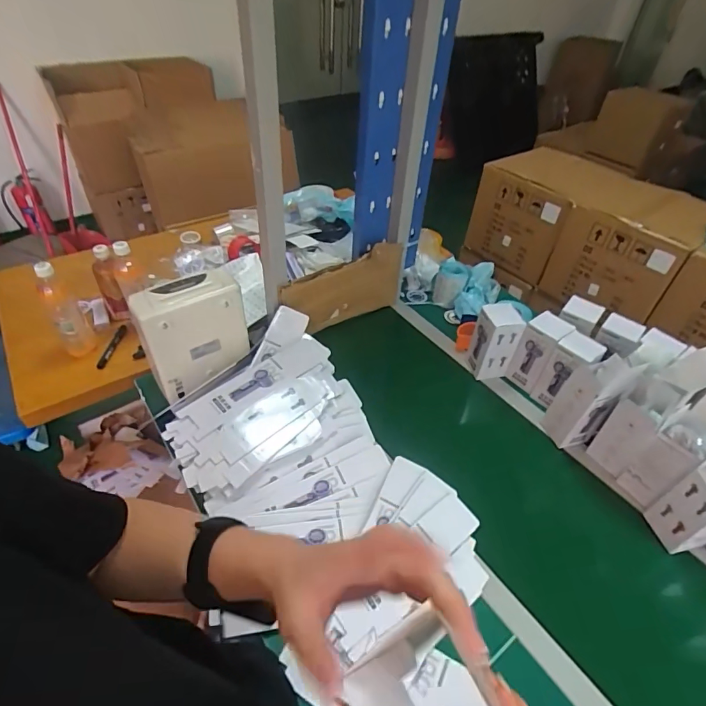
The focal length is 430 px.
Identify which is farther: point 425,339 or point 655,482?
point 425,339

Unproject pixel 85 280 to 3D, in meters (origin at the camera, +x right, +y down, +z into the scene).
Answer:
(-0.728, -0.198, 1.186)

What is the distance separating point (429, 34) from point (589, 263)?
3.354 feet

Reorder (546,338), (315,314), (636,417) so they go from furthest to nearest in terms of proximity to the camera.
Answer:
(315,314), (546,338), (636,417)

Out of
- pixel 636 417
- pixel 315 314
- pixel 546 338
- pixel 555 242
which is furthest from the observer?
pixel 555 242

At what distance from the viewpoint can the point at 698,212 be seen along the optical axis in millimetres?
1344

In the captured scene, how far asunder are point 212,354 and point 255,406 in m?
0.173

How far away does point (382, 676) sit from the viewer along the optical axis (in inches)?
10.34

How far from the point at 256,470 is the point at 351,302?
0.516m

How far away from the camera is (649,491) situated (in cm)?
77.2

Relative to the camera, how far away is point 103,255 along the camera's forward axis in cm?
102.0

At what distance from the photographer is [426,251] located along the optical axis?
4.398 feet

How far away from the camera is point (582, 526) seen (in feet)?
2.996

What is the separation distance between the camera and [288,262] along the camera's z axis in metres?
1.146

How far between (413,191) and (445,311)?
329 millimetres

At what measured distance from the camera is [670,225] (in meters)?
1.374

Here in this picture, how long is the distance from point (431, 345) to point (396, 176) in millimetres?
409

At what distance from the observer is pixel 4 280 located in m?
1.248

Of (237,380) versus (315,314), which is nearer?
(237,380)

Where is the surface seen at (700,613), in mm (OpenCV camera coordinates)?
(610, 458, 764)

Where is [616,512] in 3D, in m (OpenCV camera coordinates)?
(0.513, 0.310, 0.846)

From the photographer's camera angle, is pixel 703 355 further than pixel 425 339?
No

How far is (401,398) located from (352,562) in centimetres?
86.5
